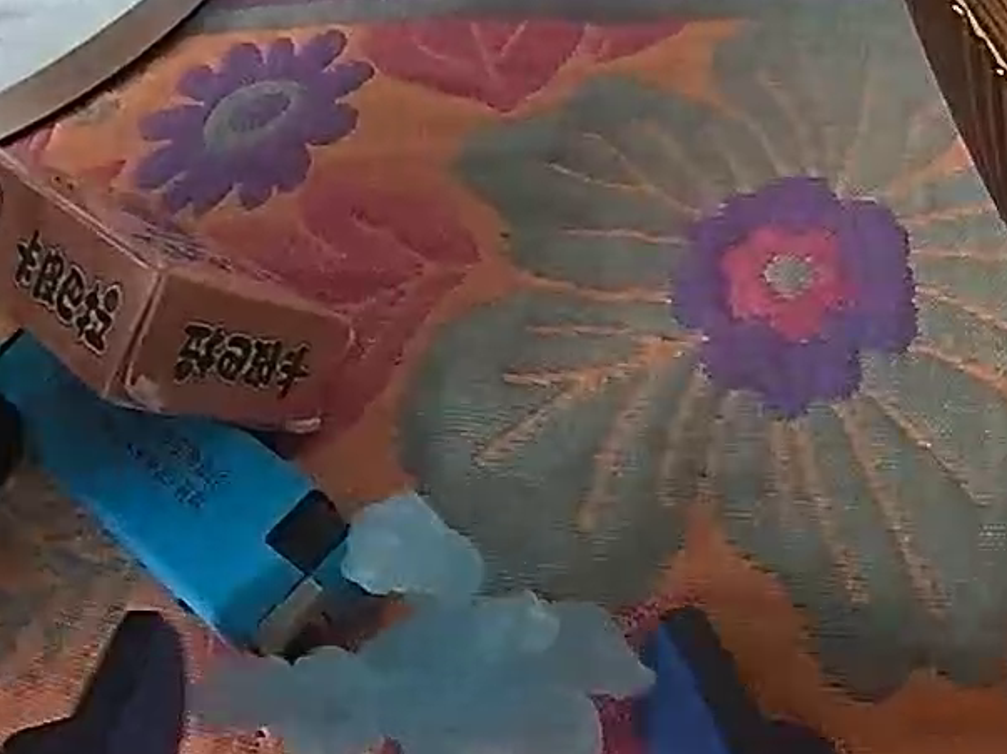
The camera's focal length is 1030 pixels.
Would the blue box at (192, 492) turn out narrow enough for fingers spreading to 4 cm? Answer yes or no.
yes
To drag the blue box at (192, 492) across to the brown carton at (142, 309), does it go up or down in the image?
up
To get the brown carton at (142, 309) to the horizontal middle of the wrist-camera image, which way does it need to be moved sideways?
right
